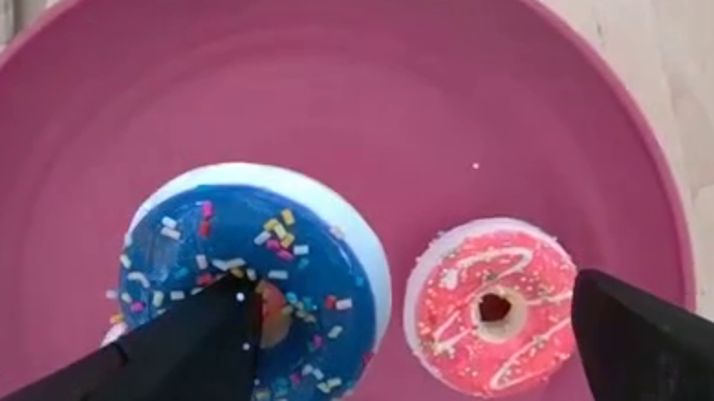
- Which way, left or right, would the large blue-iced donut located at (299, 279) travel in the picture if someone kicked it straight at the pink-iced donut located at (493, 310)?
A: right
B: left
- A: right
- Of the statements the pink-iced donut located at (493, 310) is nearer or the large blue-iced donut located at (299, 279) is nearer, regarding closeness to the lens, which one holds?
A: the pink-iced donut is nearer
B: the large blue-iced donut is nearer
- B: the large blue-iced donut is nearer
- Suppose the pink-iced donut located at (493, 310) and the large blue-iced donut located at (299, 279) were aligned directly in front of the lens, one behind the other. Which would hide the other, the pink-iced donut located at (493, 310) or the large blue-iced donut located at (299, 279)?
A: the pink-iced donut
B: the large blue-iced donut
- B: the large blue-iced donut
